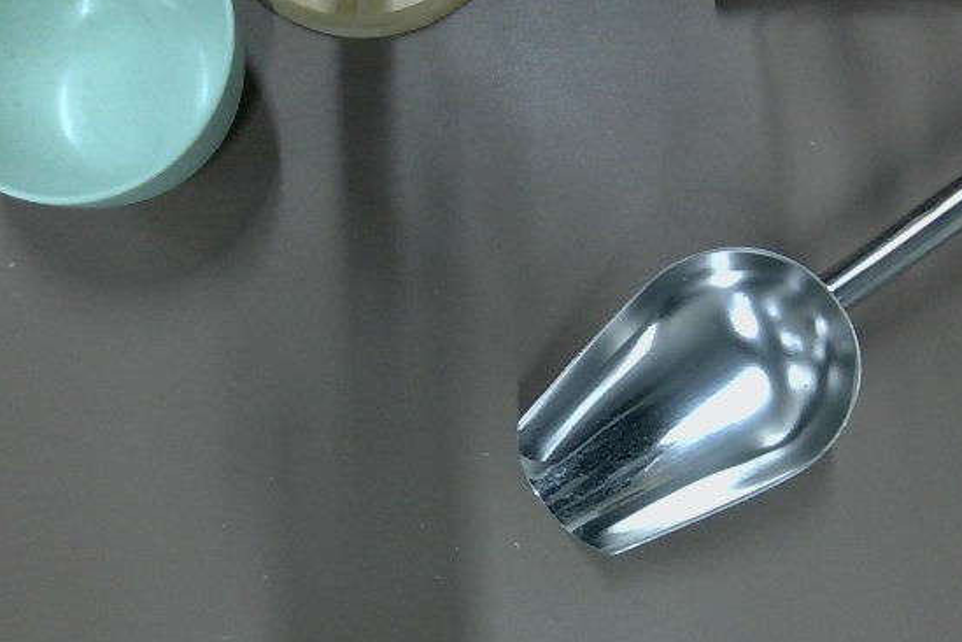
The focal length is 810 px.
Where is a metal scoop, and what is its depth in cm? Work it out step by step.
Position in the image: (698, 402)
Edge pixels: (751, 247), (839, 433)
Apparent size = √((839 − 751)² + (433 − 247)²) = 206 px
Physical size ≈ 8.1 cm
Depth = focal length × physical size ÷ apparent size = 810 × 8.1 ÷ 206 = 31.8 cm
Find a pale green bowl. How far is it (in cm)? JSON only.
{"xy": [93, 78], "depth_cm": 37.2}
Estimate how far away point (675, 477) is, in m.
0.340
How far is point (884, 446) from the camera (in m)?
0.355
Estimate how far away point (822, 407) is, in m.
0.324
